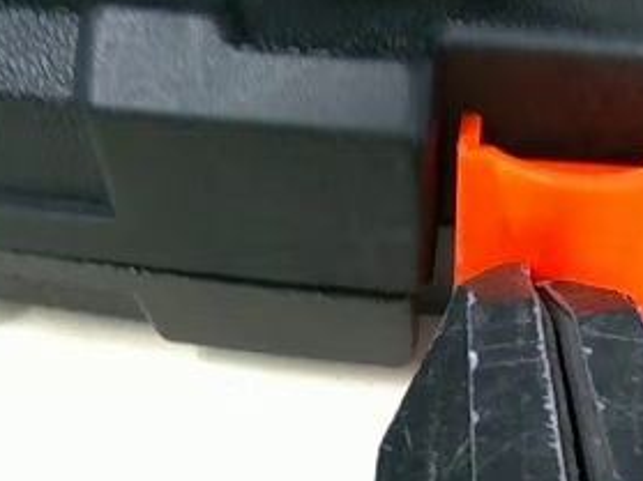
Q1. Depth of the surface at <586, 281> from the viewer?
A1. Close to 98 mm.

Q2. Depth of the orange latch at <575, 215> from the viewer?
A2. Close to 93 mm.

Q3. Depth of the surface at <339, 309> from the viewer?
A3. Close to 128 mm.

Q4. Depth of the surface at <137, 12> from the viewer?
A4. Close to 109 mm.

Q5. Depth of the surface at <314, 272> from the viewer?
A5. Close to 122 mm.

